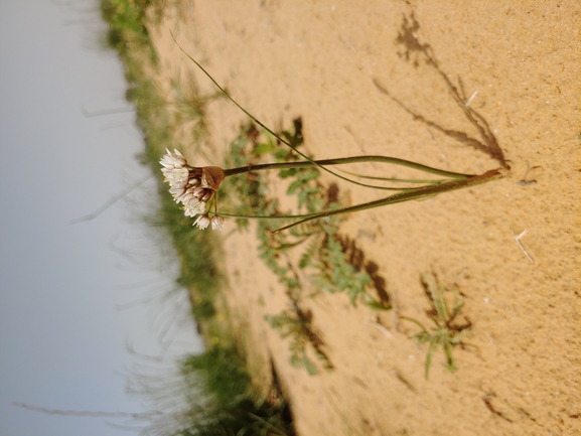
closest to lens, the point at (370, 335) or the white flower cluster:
white flower cluster
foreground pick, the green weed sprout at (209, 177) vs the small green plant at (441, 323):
green weed sprout
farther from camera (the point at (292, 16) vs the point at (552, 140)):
point at (292, 16)
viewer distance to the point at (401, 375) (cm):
30.6
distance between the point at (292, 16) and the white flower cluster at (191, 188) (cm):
19.8
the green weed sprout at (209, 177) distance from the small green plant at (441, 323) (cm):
18.2
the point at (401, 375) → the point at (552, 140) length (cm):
18.9
